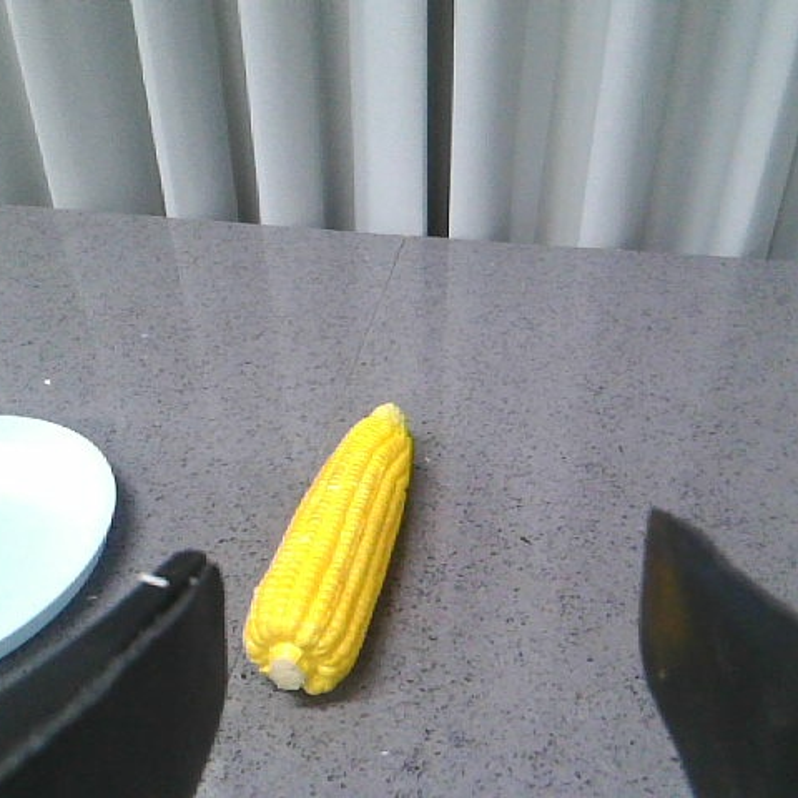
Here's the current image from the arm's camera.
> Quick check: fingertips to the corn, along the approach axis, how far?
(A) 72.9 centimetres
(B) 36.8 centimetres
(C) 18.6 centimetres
C
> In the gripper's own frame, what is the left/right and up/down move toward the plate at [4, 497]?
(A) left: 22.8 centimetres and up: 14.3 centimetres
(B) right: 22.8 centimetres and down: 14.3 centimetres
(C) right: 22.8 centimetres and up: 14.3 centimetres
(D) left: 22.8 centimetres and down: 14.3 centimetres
D
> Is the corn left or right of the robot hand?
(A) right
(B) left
B
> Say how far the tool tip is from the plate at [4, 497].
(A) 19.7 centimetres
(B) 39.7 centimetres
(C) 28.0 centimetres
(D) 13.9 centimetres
B
